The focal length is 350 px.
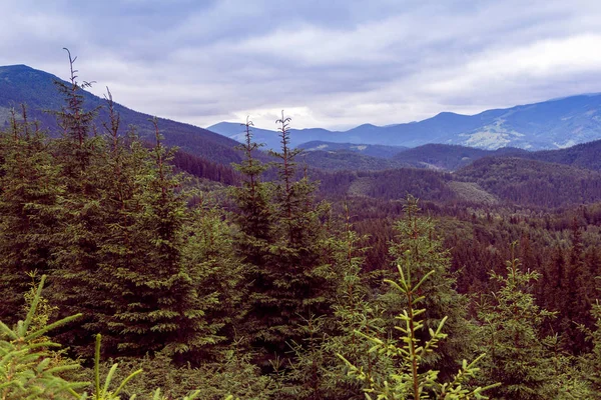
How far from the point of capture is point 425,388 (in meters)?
11.5

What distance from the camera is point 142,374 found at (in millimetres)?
9953

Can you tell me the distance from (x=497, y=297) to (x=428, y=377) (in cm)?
932

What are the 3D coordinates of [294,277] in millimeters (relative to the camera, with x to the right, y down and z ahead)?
(-235, 3317, 14836)

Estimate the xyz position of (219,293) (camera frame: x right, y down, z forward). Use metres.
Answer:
(-3.26, 3.78, 14.02)

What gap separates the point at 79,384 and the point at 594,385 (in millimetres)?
18381

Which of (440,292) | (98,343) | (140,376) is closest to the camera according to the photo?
(98,343)

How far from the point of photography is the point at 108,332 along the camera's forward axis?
13.3m

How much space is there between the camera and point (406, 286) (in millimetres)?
3410

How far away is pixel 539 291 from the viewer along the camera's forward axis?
44.6 m

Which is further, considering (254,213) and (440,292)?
(254,213)

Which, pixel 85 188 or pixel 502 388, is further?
pixel 85 188

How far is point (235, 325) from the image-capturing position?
14922 millimetres

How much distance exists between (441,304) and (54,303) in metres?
15.2

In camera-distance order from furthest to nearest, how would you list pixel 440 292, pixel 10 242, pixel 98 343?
pixel 10 242 → pixel 440 292 → pixel 98 343

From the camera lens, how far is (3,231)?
16188mm

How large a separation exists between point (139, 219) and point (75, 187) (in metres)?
6.62

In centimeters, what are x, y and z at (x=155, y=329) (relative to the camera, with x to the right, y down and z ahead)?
(-511, 458, 1225)

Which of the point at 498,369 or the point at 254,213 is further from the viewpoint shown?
the point at 254,213

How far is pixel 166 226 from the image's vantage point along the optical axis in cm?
1251

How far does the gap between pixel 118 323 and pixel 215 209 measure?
7128 millimetres

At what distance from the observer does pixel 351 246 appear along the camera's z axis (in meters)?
13.0

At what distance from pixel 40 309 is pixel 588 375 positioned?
2126 cm
